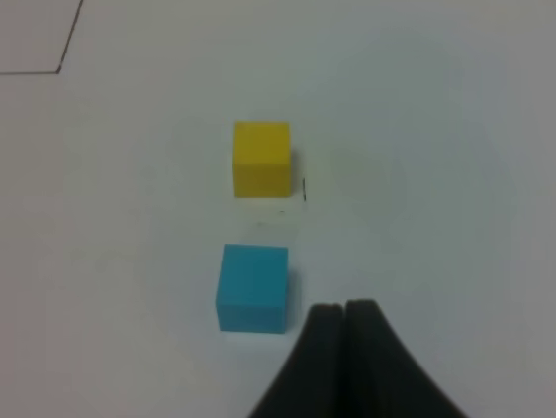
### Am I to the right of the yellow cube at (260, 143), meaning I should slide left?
Yep.

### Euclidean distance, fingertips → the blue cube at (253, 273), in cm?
24.2 cm.

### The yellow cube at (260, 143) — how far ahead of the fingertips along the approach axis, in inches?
11.8 in.

